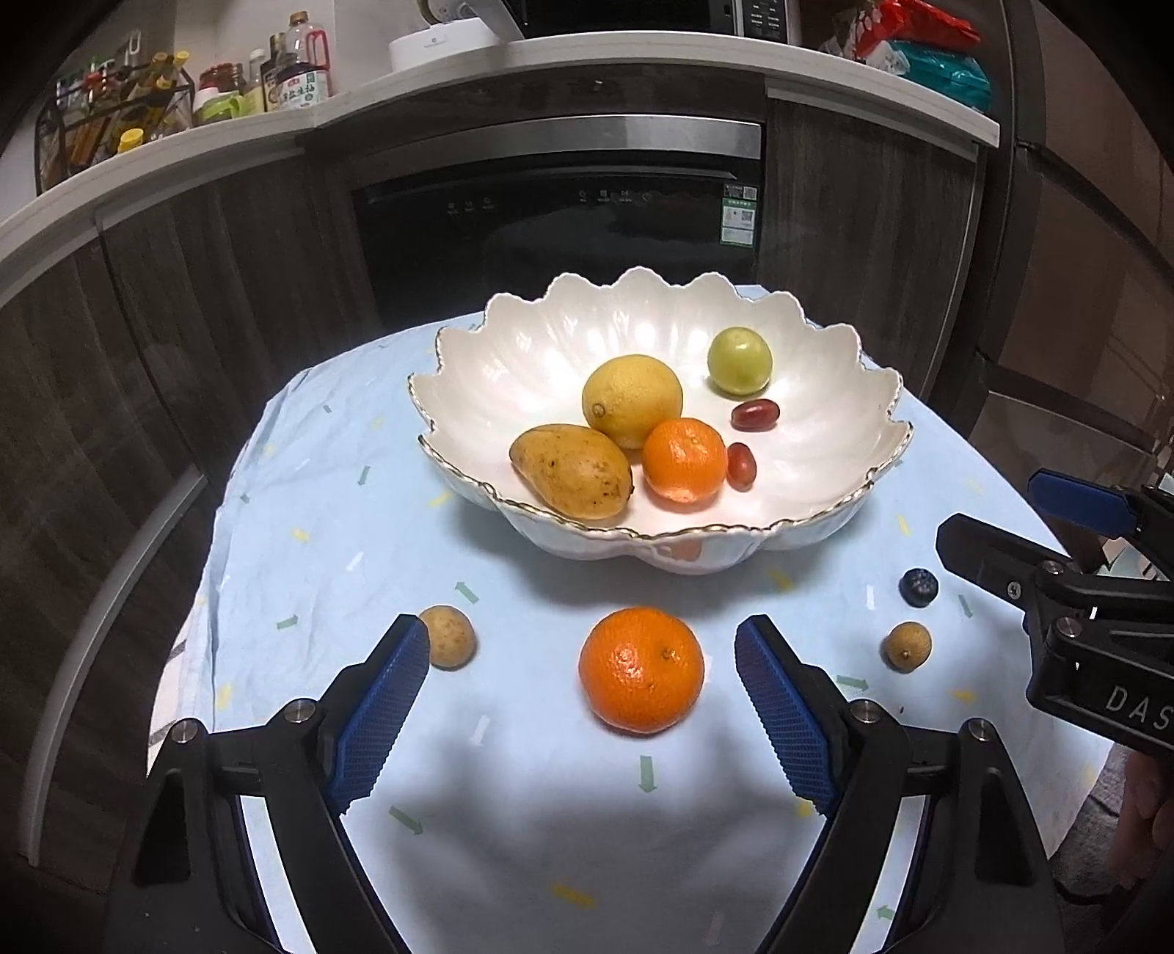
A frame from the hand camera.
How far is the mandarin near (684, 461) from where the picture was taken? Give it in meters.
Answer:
0.215 meters
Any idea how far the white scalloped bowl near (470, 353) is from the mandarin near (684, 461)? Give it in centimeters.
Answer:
15.8 centimeters
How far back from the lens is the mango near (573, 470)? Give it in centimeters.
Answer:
20.7 centimeters
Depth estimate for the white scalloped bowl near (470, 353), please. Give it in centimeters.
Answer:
27.9 centimeters
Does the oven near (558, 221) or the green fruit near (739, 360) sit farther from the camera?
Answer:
the oven
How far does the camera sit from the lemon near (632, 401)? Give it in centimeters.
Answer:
22.6 centimeters
